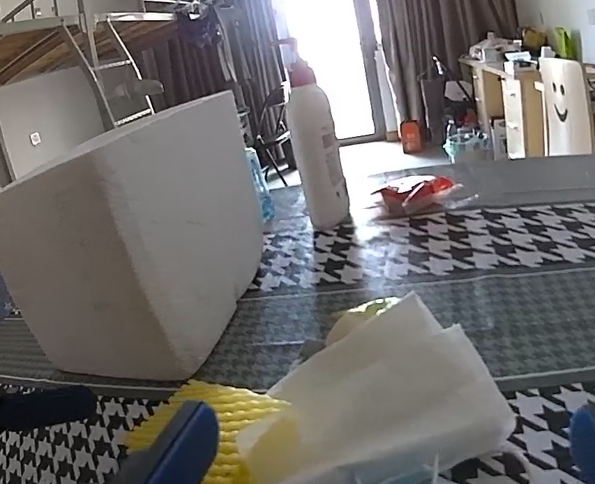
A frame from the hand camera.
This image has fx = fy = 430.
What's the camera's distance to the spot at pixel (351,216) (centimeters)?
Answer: Approximately 45.8 cm
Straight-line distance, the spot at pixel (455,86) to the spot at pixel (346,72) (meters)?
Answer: Approximately 1.186 m
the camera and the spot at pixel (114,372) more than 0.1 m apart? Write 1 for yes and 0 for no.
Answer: 1
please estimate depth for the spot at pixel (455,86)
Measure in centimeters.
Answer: Approximately 292.1 cm
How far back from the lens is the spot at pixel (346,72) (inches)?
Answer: Approximately 148.1 in
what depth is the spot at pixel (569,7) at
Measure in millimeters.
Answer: Approximately 1881 mm
